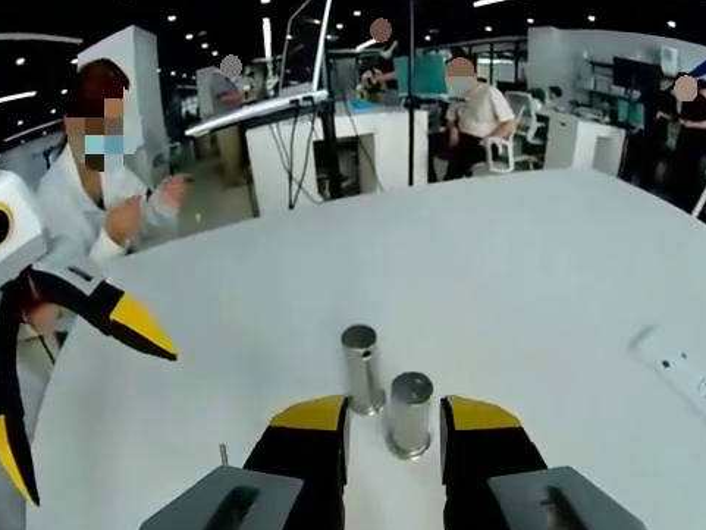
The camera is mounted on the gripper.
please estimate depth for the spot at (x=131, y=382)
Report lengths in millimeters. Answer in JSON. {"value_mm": 208}
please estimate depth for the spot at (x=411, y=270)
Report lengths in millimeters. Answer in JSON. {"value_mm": 319}
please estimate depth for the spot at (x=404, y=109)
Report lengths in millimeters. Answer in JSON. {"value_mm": 1852}
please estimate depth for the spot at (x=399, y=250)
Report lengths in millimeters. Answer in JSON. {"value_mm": 357}
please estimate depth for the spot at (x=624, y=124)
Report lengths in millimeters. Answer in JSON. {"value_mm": 2203}
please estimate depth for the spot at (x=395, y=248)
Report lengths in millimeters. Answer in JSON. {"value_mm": 360}
